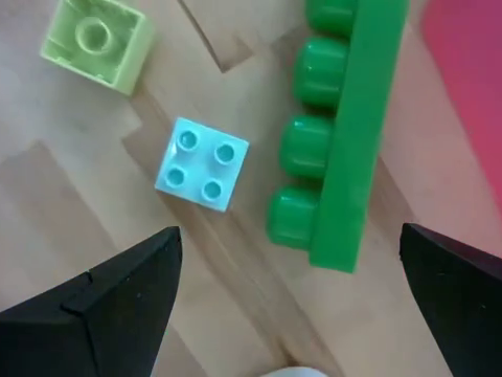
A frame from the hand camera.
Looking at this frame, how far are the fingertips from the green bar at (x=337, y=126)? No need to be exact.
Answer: 2 inches
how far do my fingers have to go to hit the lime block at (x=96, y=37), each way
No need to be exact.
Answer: 3 inches left, then 3 inches up, then 2 inches forward
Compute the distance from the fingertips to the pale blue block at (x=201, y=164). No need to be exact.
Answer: 2 inches
